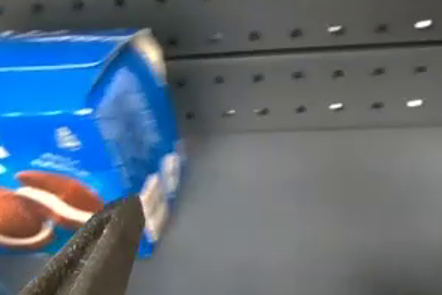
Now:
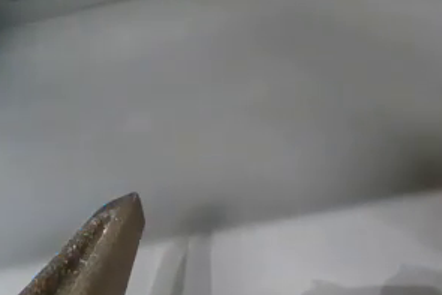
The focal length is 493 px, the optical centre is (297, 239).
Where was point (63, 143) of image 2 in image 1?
[268, 245]
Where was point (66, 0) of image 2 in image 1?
[262, 125]
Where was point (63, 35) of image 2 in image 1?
[259, 152]
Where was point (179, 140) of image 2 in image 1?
[364, 260]
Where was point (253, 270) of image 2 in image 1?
out of view
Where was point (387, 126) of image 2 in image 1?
out of view
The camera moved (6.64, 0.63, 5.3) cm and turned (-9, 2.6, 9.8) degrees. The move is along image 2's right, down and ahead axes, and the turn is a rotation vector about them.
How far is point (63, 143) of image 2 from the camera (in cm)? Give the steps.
In image 1: (268, 245)
Lens distortion: small
Without the rotation = (268, 245) rotated by (9, -2.6, -9.8) degrees = (240, 174)
Shift in x = 240 - 63 = 177 px
Pixels from centre = 240 - 297 = -57 px
Depth = (focal length * move right - pixels from centre * move ahead) / shift = (493 * 6.64 - (-57) * 5.3) / 177 = (3273.52 - (-302.1)) / 177 = 3575.62 / 177 = 20.2 cm
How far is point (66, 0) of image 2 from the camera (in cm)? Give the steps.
In image 1: (262, 125)
Lens distortion: small
Without the rotation = (262, 125) rotated by (9, -2.6, -9.8) degrees = (210, 49)
Shift in x = 210 - 66 = 144 px
Pixels from centre = 210 - 297 = -87 px
Depth = (focal length * move right - pixels from centre * move ahead) / shift = (493 * 6.64 - (-87) * 5.3) / 144 = (3273.52 - (-461.1)) / 144 = 3734.62 / 144 = 25.9 cm
